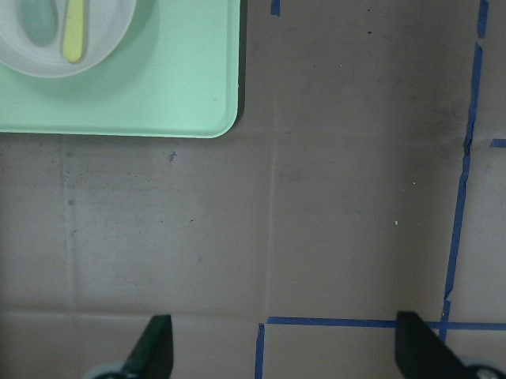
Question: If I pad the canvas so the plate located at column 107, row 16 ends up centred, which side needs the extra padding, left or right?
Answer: left

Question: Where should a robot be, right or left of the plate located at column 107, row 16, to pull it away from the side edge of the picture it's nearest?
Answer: right

